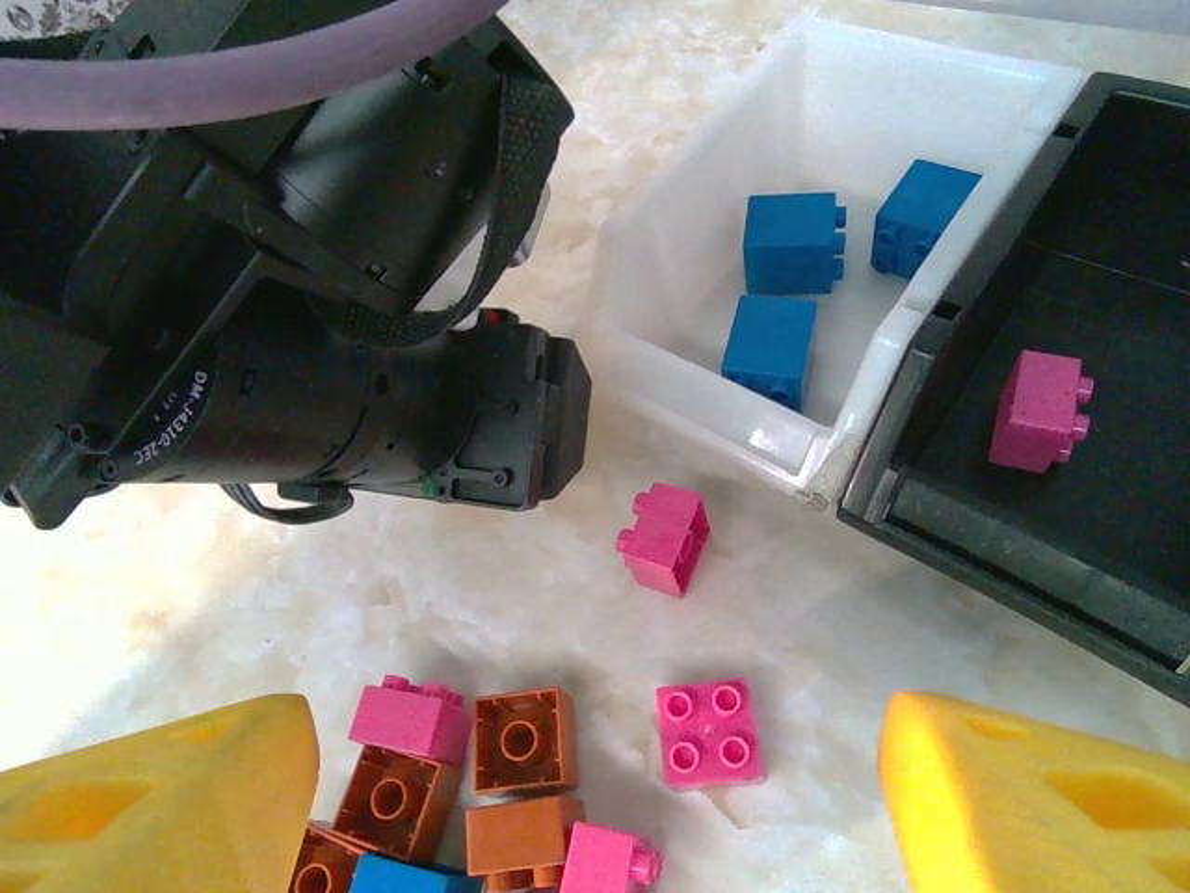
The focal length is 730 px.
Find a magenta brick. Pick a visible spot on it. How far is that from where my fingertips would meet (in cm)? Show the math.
Where the fingertips would meet: at (600, 730), depth ≈ 9.3 cm
Magenta brick: at (1038, 419), depth ≈ 25.0 cm
Forward = object depth - fingertip depth = 25.0 - 9.3 = 15.7 cm
Right of the fingertips ≈ 15.2 cm
Down from the fingertips ≈ -4.7 cm
Straight-line distance = √(forward² + right² + down²) = √(15.7² + 15.2² + (-4.7)²) = 22.4 cm
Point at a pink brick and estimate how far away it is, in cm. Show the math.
Position in the image: (709, 720)
Edge pixels: (703, 684), (716, 786)
Span in pixels = √((716 - 703)² + (786 - 684)²) = 103 px
Physical span ≈ 3.1 cm
Depth = focal length · physical span / span in pixels = 730 · 3.1 / 103 = 22.0 cm
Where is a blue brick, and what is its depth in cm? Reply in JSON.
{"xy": [932, 190], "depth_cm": 30.8}
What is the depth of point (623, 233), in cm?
27.9
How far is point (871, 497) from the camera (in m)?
0.246
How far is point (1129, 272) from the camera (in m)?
0.296
